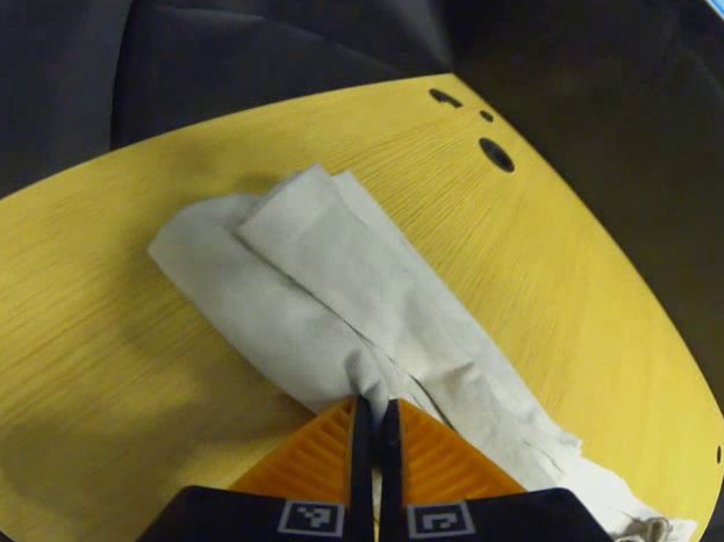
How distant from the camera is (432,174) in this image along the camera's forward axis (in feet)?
0.941

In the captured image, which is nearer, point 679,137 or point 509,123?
point 679,137

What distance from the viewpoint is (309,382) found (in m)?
0.138

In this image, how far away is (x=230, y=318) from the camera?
0.453 feet

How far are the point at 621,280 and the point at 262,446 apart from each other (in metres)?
0.441

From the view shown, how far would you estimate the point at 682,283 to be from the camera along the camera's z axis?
0.375 meters

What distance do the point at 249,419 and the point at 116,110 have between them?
1.404 feet

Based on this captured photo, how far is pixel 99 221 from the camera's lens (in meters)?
0.134

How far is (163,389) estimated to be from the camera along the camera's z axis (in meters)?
0.118

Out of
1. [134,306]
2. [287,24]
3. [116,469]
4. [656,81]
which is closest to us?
[116,469]

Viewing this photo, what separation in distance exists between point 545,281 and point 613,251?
0.201 metres

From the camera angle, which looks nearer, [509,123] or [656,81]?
[656,81]

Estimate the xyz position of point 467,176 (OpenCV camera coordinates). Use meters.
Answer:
(0.094, -0.094, 0.311)

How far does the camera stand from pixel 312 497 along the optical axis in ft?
0.251

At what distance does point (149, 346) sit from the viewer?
123 millimetres

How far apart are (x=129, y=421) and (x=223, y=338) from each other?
0.056 metres

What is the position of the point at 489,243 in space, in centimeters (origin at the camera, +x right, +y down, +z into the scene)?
(10.1, -2.4, 28.0)

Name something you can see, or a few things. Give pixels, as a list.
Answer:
- trousers [334,281]
- table [43,306]
